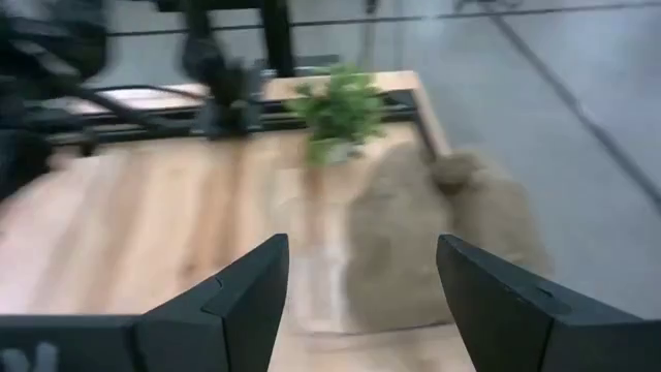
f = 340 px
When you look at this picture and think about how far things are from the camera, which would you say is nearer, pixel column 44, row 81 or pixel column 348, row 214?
Pixel column 44, row 81, I think.

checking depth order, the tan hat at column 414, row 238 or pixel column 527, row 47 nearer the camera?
The tan hat at column 414, row 238 is closest.

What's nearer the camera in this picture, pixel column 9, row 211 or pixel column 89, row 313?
Pixel column 89, row 313 is nearer.

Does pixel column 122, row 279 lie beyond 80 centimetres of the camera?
No

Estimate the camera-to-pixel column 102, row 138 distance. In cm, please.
64.7 centimetres or so.

